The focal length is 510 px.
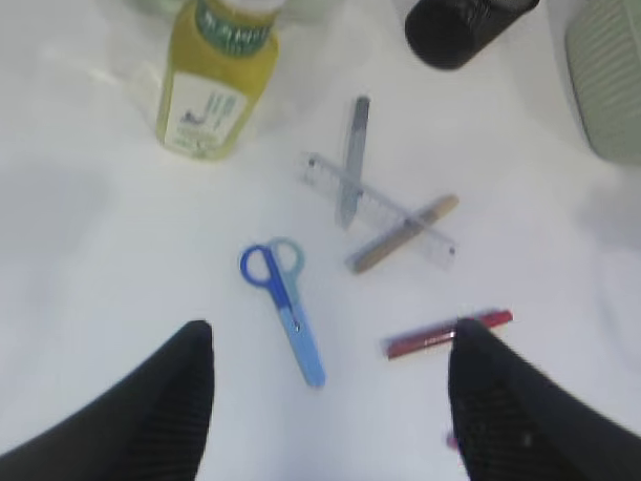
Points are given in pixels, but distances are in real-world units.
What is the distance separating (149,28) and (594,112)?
18.08 inches

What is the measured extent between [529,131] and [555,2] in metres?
0.189

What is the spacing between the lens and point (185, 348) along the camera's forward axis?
102 mm

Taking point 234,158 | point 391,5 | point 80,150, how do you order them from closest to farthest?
point 80,150
point 234,158
point 391,5

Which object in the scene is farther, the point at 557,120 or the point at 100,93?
the point at 557,120

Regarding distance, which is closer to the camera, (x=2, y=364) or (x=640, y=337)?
(x=2, y=364)

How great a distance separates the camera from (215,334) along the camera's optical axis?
387mm

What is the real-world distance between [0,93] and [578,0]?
2.069 ft

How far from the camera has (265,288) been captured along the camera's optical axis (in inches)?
15.95

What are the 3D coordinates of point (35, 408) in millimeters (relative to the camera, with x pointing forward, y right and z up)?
(338, -182, -106)

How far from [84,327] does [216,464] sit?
5.20 inches

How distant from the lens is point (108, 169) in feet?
1.262

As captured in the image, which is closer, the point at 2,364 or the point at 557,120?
the point at 2,364

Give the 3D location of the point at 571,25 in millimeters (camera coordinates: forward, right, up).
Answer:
(586, 288, 246)

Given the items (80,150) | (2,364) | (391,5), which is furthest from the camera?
(391,5)

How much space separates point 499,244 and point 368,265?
14.9 cm

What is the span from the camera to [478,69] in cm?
54.1

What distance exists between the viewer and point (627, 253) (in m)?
0.558

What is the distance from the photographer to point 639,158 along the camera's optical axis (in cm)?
55.0

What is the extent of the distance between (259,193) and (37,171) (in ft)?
0.525

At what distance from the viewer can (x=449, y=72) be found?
1.727 feet

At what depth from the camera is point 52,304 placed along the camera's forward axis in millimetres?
353

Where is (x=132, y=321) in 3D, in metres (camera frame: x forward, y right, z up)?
(0.369, -0.132, -0.057)
